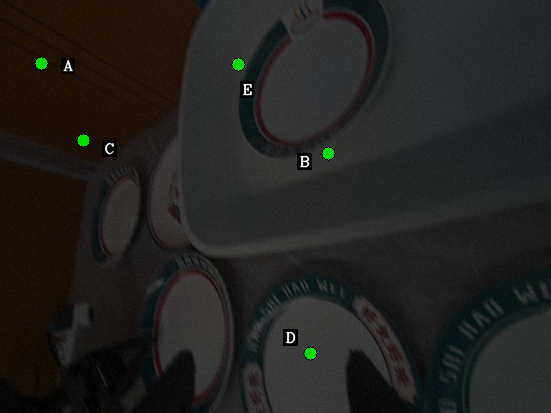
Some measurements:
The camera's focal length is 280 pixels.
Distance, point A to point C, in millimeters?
It comes to 247 mm.
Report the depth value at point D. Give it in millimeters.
Roughly 273 mm from the viewpoint.
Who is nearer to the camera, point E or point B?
Closer: point B
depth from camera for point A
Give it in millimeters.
The camera is 470 mm from point A.
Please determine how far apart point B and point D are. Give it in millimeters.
Best guess: 194 mm.
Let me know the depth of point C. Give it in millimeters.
Close to 691 mm.
